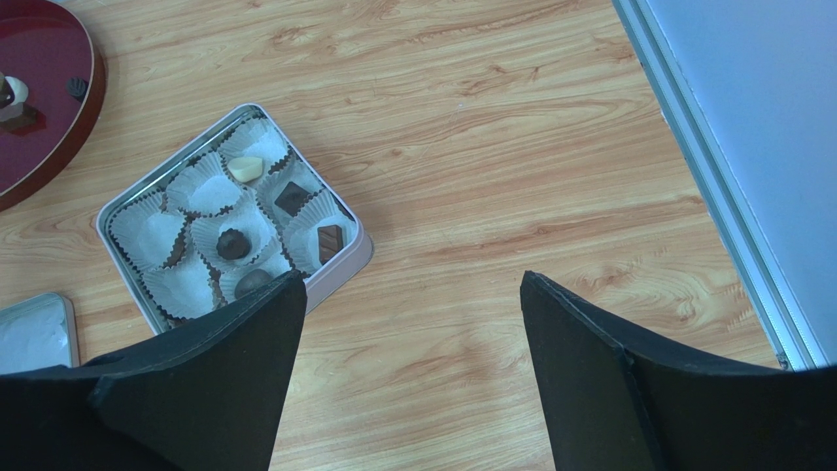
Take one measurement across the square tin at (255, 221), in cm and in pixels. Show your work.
Actual span ≈ 18.6 cm
Opposite edges: (139, 309), (319, 174)
Span in pixels = √((319 − 139)² + (309 − 174)²) = 225 px
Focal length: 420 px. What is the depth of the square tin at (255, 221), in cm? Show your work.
Distance = focal length × actual span / span in pixels = 420 × 18.6 / 225 = 34.7 cm
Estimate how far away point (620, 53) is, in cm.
43.3
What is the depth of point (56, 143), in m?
0.471
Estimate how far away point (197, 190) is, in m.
0.402
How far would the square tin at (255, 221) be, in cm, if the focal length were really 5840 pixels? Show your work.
Distance = focal length × actual span / span in pixels = 5840 × 18.6 / 225 = 482.8 cm
